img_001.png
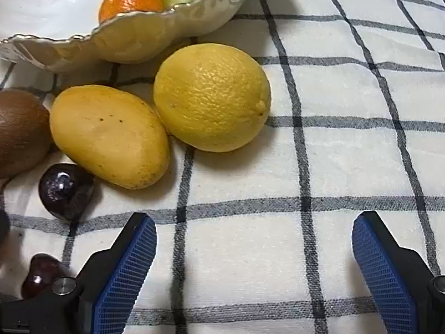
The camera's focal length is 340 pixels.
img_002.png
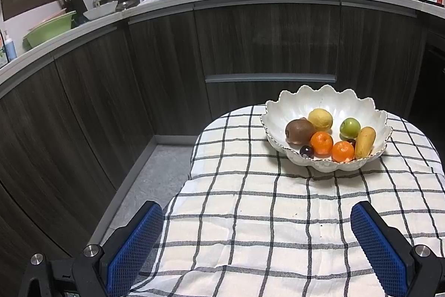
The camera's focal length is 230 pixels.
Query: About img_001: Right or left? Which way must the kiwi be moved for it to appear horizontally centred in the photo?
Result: right
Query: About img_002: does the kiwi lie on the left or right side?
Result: right
